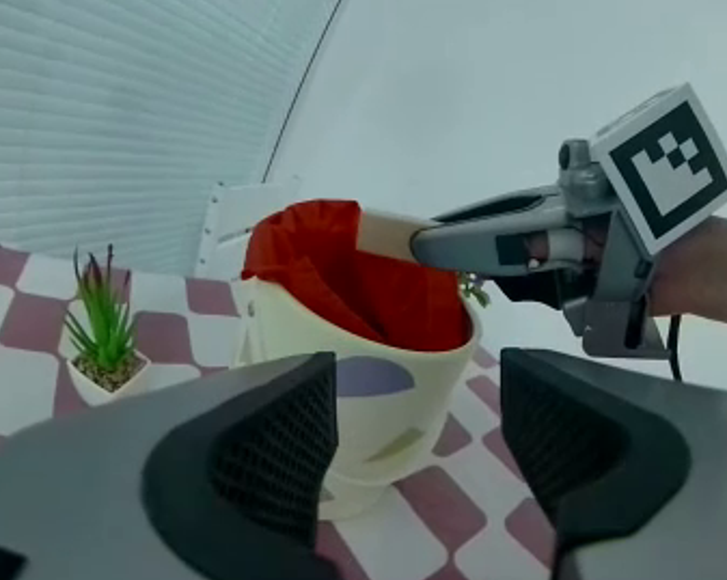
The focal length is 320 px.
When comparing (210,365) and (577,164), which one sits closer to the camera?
(577,164)

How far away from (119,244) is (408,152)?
0.749 metres

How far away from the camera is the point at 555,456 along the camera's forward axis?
0.236 feet

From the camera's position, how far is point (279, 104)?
0.677 metres

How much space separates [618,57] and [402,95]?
2.209 ft

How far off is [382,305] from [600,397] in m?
0.255

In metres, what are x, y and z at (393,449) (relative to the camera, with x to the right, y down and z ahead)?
(0.018, 0.111, 0.226)

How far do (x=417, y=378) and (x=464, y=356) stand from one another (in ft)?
0.129

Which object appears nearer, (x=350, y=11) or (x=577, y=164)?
(x=577, y=164)

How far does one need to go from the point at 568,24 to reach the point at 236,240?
107.5 cm

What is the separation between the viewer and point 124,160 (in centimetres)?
44.7

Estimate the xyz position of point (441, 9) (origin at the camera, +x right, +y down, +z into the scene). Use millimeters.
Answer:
(207, -818, 706)

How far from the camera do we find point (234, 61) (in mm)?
500

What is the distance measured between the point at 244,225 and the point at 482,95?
72.3cm

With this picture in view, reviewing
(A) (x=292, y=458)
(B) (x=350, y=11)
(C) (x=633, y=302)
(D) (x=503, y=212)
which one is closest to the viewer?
(A) (x=292, y=458)

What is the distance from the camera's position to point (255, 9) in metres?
0.455

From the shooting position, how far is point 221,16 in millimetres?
413

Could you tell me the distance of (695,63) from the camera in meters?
0.503

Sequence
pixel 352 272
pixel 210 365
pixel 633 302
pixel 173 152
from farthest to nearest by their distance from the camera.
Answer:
1. pixel 173 152
2. pixel 210 365
3. pixel 352 272
4. pixel 633 302

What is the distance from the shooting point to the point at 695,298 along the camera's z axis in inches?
5.83

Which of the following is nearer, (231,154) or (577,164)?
(577,164)

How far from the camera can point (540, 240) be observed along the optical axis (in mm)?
163

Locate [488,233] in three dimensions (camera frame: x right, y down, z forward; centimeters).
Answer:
(7.1, -3.0, 17.4)
